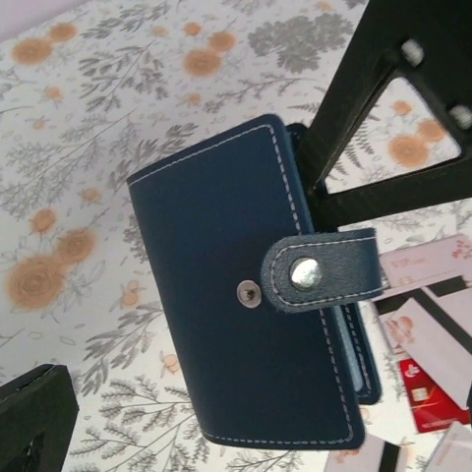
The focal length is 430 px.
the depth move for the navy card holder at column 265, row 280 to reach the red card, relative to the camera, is farther
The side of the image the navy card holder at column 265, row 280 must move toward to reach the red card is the right.
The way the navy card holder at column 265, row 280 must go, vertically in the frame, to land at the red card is down.
